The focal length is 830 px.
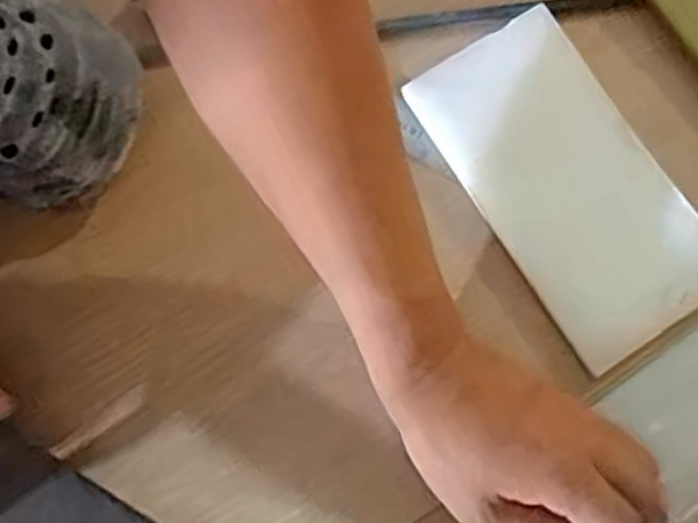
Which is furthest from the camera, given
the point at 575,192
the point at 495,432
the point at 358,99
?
the point at 575,192

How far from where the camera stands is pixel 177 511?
1.566 ft

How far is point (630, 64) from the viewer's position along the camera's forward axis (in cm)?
48.9

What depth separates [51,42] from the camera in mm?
479

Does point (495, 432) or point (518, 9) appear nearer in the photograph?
point (495, 432)

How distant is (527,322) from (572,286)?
0.109ft

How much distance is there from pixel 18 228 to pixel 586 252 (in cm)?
33.3

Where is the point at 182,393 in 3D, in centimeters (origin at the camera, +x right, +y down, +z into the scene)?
(-8.9, 7.1, 48.7)

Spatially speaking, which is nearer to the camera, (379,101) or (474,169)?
(379,101)

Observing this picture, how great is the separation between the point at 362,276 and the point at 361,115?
80 mm

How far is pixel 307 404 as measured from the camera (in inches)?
18.90

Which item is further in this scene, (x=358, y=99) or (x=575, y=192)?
(x=575, y=192)

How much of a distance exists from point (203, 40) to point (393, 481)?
0.850ft

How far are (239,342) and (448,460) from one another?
0.149m

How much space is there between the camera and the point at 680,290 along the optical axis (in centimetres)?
44.6

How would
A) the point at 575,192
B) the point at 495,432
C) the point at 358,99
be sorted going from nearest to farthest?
1. the point at 358,99
2. the point at 495,432
3. the point at 575,192

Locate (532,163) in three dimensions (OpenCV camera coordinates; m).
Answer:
(0.108, -0.057, 0.469)

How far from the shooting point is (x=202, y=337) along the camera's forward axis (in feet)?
1.606

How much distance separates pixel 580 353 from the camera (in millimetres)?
453

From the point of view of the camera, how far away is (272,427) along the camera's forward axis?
482 mm

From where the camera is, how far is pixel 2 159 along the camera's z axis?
46.6 cm

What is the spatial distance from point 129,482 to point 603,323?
0.269 metres

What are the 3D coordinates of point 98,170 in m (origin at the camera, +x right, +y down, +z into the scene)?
(-0.135, -0.052, 0.478)
